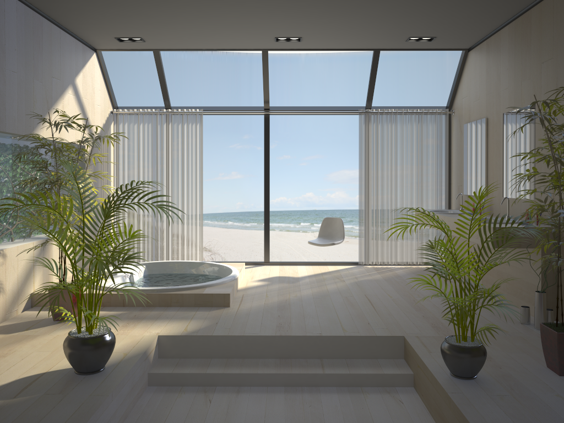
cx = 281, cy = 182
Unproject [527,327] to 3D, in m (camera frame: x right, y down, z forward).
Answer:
(1.94, 1.14, 3.84)

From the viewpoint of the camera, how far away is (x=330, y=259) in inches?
663

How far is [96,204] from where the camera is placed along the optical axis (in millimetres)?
4121

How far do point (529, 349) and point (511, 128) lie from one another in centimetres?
231

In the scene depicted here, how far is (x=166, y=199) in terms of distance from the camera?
6561 millimetres

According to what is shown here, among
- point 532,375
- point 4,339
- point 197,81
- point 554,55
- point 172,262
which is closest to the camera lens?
point 532,375

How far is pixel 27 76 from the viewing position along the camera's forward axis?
4.39 metres

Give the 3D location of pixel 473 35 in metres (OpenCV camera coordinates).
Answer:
(2.12, -1.62, 5.38)

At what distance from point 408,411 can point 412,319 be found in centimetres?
112

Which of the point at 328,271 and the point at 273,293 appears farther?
the point at 328,271

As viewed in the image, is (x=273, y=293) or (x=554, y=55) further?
(x=273, y=293)

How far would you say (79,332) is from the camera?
116 inches

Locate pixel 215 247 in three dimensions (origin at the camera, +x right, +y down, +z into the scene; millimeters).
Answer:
(-2263, 2209, 16624)

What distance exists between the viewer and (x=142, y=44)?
18.9 ft

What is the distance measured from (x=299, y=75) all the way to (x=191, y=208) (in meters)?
11.2

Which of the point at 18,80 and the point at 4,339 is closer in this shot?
the point at 4,339

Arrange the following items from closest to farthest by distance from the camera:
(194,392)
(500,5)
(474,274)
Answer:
(194,392) < (500,5) < (474,274)

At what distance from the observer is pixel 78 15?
4.73m

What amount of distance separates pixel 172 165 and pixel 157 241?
104 cm

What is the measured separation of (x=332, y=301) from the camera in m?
4.68

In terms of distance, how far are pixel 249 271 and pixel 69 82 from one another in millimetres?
3038

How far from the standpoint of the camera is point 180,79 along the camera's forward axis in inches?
639

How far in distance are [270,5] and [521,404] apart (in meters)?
3.64
